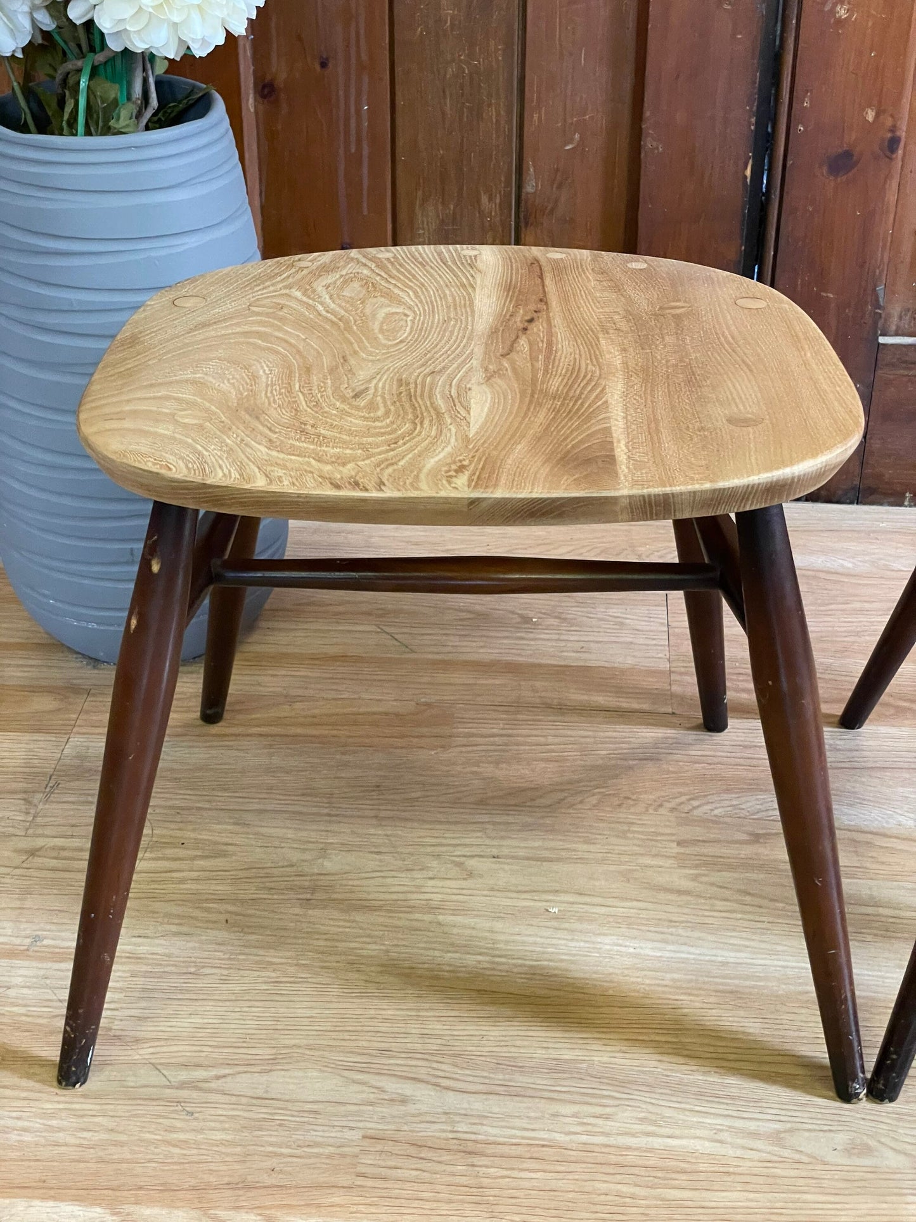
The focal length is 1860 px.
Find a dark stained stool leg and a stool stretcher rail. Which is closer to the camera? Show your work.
Dark stained stool leg: pixel (801, 779), depth ~ 102.6 cm
Stool stretcher rail: pixel (468, 574), depth ~ 112.9 cm
Depths: 102.6 < 112.9
Closer: dark stained stool leg
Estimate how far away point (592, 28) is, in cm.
148.1
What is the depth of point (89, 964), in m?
1.068
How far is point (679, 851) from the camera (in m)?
1.233
